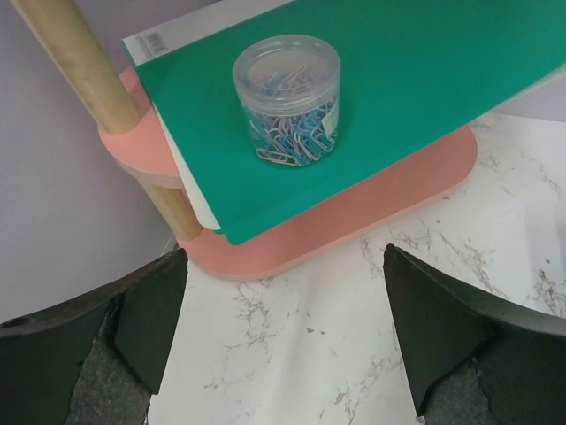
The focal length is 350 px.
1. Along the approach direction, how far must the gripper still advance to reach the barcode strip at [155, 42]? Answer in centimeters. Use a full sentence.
The approach-axis offset between the TCP and the barcode strip at [155, 42] is 22.7 cm.
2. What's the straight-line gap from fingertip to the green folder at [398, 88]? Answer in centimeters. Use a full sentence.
Right now, the green folder at [398, 88] is 16.1 cm from the gripper tips.
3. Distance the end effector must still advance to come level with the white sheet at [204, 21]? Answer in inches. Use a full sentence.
In the pointing direction, the distance still to close between the jaws and the white sheet at [204, 21] is 9.9 in.
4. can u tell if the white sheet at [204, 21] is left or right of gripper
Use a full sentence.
Compared with the jaws, the white sheet at [204, 21] is off to the left.
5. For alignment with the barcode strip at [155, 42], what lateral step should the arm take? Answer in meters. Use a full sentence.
Centering the tool tip on the barcode strip at [155, 42] calls for a sideways translation of 0.114 m left.
